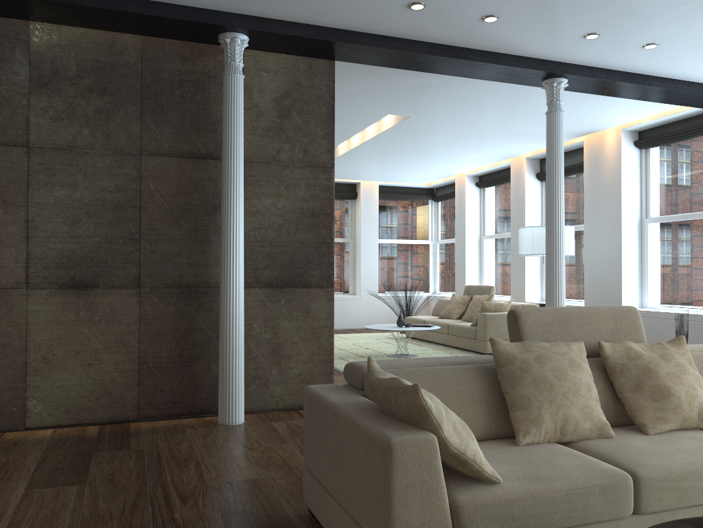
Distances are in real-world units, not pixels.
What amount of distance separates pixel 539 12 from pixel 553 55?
95 cm

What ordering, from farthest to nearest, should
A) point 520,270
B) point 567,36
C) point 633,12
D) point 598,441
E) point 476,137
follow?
point 520,270, point 476,137, point 567,36, point 633,12, point 598,441

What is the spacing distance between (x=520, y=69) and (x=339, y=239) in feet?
25.0

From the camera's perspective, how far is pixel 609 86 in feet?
18.9

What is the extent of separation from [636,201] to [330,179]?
4869 mm

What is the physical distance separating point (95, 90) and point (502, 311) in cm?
594

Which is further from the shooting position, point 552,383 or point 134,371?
point 134,371

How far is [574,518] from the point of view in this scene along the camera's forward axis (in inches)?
84.7

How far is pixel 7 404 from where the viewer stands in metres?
4.25

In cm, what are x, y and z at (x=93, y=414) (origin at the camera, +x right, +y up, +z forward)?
(-188, -110, 444)

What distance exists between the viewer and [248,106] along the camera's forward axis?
487 centimetres

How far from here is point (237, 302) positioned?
14.8 feet

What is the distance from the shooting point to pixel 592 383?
2776mm

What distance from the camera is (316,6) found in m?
4.30

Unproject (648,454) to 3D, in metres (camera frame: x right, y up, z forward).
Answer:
(1.19, -0.76, 2.44)

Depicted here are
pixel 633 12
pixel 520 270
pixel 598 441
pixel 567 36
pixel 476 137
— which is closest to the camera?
pixel 598 441

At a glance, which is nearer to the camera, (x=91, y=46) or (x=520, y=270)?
(x=91, y=46)

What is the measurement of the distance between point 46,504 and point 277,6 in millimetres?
3409

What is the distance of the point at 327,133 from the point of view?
201 inches

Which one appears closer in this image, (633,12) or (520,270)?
(633,12)

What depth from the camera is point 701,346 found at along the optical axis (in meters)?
3.49

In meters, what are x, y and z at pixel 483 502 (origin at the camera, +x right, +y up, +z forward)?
(0.44, -0.80, 2.03)

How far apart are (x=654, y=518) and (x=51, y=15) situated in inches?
181
